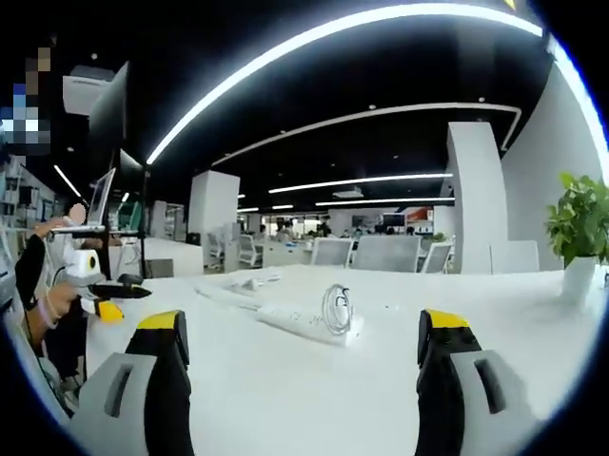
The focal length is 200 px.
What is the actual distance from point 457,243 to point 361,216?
271.0 cm

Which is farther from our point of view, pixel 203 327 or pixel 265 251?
pixel 265 251

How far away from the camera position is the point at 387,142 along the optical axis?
3110mm

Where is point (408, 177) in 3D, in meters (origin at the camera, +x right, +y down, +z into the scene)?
(2.437, -1.156, 4.117)

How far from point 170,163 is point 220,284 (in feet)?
16.62

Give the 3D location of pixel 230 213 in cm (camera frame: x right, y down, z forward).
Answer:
(-191.3, -36.1, 505.7)

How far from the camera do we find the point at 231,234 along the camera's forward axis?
410.1 cm

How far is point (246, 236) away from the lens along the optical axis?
3710 millimetres

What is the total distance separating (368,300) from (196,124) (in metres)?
3.62

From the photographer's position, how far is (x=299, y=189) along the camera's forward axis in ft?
16.08

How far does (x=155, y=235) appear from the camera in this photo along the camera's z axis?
15.041ft

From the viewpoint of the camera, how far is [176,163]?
423.6 centimetres

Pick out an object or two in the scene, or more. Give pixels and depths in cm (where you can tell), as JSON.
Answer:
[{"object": "plant", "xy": [580, 228]}, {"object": "table", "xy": [304, 399], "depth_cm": 16.0}, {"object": "power strip", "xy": [285, 321], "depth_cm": 35.0}]

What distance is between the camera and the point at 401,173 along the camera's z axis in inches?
165.35

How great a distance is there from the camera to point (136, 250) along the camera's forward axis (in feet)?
4.83

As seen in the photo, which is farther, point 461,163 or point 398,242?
point 461,163

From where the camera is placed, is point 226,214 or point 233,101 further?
point 226,214

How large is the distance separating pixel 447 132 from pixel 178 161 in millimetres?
5668
